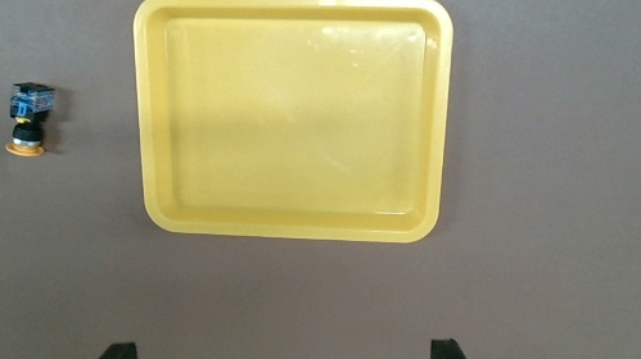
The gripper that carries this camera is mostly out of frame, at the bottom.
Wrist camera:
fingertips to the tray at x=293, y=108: 41.3 centimetres
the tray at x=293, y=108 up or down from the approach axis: up
